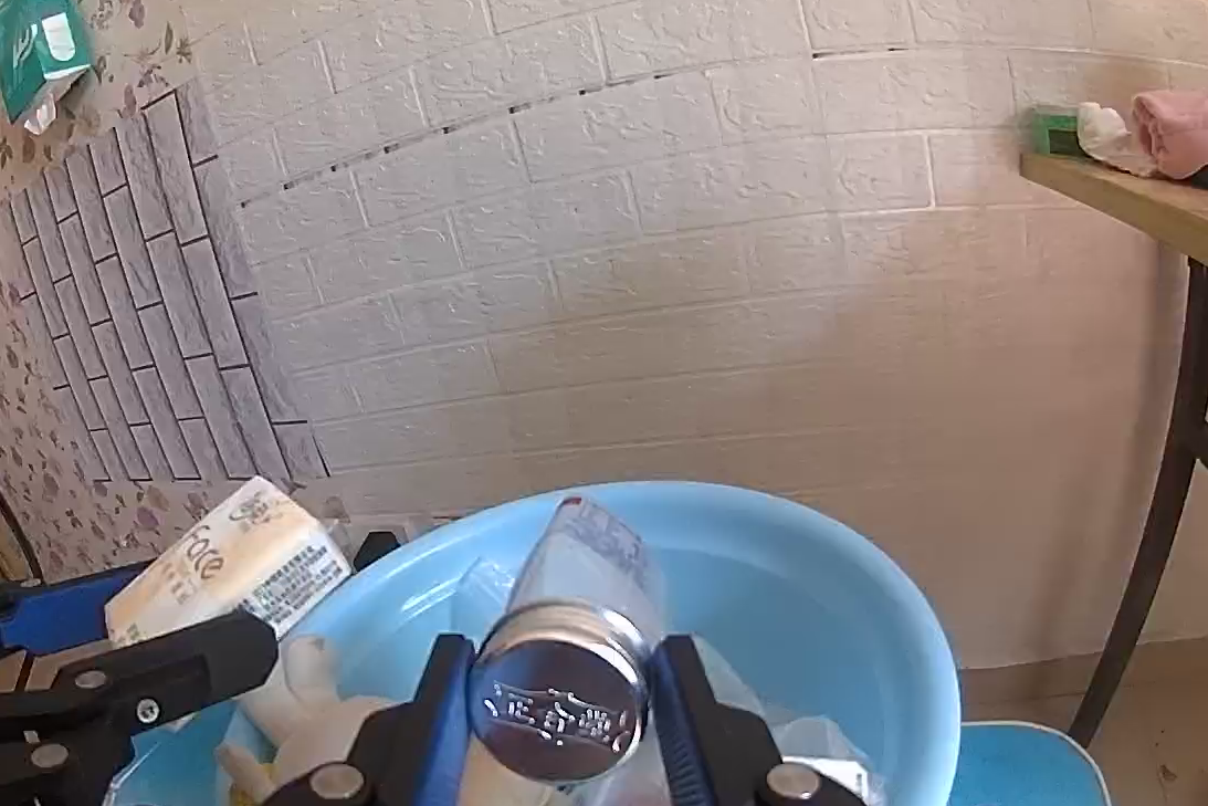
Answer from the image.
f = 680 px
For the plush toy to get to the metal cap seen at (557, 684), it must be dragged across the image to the right.
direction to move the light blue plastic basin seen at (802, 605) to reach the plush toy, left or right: left
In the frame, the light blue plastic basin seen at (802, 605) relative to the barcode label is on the right.
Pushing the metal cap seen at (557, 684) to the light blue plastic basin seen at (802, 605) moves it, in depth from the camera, farther
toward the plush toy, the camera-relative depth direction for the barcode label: farther
